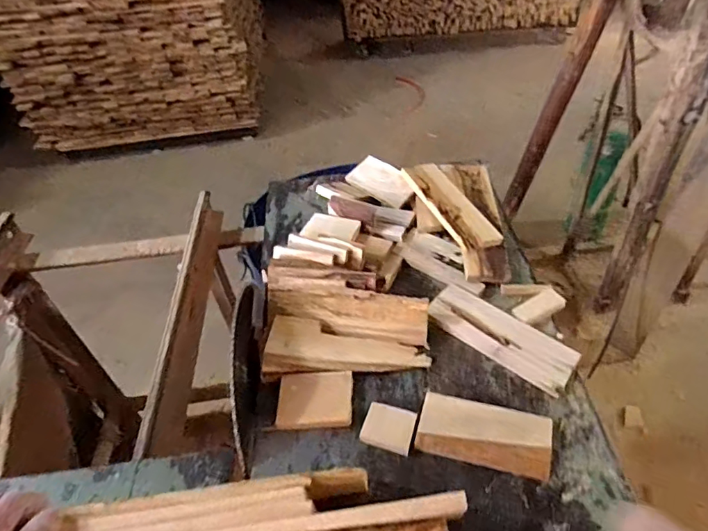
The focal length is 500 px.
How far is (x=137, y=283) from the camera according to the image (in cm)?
179.1

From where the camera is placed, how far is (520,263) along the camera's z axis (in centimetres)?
75.1

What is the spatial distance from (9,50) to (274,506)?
2.276 m

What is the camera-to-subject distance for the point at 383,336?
2.173ft

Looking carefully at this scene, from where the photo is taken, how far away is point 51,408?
115.7cm

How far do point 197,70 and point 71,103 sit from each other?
0.533 m

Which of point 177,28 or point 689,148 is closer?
point 689,148

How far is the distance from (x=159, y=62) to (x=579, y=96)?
5.562 ft

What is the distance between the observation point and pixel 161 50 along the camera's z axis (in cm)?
211.3

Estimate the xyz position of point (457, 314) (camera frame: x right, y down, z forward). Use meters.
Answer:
(0.145, 0.068, 0.678)

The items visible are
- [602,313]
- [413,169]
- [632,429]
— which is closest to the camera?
[413,169]

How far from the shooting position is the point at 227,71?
2206 millimetres

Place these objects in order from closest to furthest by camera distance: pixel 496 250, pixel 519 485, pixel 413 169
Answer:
pixel 519 485 < pixel 496 250 < pixel 413 169

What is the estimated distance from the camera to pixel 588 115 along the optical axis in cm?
159.6

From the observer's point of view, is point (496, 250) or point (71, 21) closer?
point (496, 250)

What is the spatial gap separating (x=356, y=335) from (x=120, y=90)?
2.008m

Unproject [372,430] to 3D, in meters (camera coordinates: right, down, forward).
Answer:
(0.023, 0.191, 0.576)

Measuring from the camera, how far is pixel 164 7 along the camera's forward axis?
1994mm

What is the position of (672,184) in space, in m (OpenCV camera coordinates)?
(0.799, -0.202, 1.185)

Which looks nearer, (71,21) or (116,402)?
(116,402)

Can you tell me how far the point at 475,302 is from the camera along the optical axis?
0.687 m

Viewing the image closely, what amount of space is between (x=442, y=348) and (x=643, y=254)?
0.967m

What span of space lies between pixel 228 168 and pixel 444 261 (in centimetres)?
187.2
